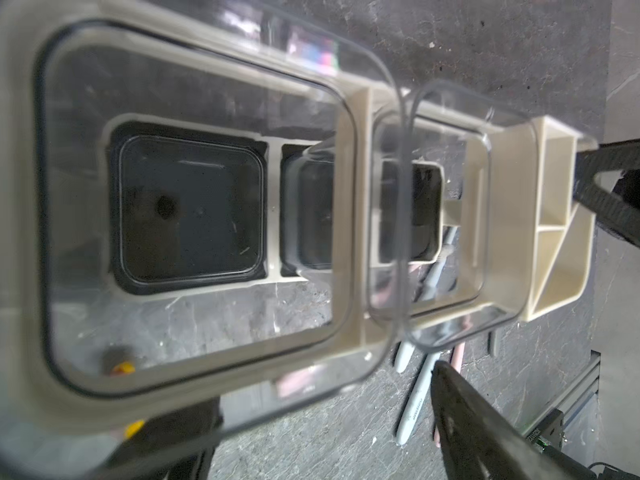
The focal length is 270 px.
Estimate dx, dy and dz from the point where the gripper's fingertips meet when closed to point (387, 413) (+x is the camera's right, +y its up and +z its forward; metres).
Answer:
(0.057, -0.097, 0.145)

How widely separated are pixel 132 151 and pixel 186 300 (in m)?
0.07

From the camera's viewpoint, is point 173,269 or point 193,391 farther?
point 173,269

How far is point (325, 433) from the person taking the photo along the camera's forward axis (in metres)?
0.21

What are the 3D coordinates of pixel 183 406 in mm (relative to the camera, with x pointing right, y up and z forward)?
(-33, -38, 68)

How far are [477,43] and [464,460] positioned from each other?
0.33 metres

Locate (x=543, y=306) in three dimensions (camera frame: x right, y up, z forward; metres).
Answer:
(0.100, -0.028, 0.119)

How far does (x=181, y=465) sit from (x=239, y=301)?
88 mm

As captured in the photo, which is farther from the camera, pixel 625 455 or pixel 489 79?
pixel 625 455

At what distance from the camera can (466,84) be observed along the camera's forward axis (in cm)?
25.6

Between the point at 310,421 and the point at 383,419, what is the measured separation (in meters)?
0.08

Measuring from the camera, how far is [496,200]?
0.11m

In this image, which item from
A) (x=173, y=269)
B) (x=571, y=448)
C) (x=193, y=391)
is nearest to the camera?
(x=193, y=391)

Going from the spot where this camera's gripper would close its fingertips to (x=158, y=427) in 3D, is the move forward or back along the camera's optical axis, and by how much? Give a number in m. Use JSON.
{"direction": "back", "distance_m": 0.028}

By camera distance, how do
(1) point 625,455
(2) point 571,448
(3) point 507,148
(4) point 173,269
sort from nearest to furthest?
1. (3) point 507,148
2. (4) point 173,269
3. (2) point 571,448
4. (1) point 625,455

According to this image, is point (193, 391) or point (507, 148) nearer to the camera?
point (193, 391)

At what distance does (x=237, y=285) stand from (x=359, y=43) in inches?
7.07

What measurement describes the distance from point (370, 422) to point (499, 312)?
0.17m

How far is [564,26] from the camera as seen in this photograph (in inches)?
13.95

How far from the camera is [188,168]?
0.454 ft

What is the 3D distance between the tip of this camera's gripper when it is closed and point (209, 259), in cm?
9.1

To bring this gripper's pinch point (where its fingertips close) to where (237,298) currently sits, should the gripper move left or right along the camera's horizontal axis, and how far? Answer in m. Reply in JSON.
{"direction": "left", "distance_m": 0.052}

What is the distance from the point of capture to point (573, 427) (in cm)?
49.2

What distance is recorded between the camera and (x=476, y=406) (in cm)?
7.3

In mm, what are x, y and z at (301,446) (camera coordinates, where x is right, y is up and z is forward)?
(-13, -139, 199)

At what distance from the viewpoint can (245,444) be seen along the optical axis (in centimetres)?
17.7

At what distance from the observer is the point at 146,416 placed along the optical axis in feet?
0.21
